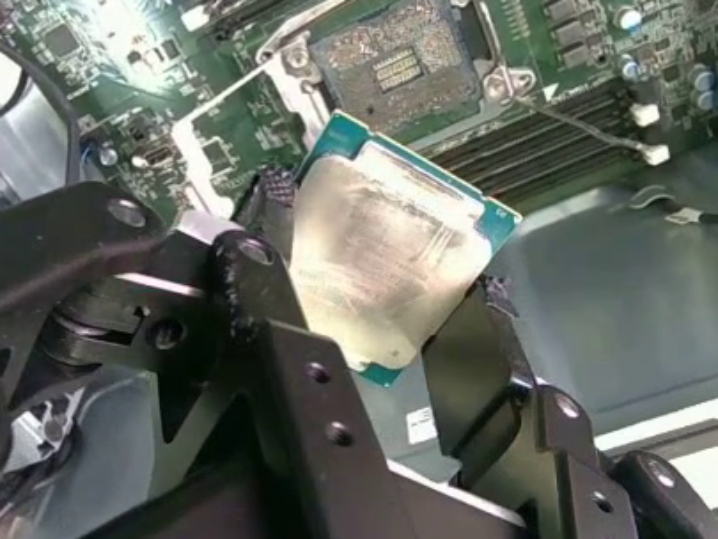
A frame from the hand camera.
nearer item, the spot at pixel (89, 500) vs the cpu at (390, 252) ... cpu at (390, 252)
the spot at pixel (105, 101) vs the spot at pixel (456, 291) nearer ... spot at pixel (456, 291)
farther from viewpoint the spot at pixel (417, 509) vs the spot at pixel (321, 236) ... spot at pixel (321, 236)
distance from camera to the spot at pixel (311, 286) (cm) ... 14.8
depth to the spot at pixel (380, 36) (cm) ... 29.1
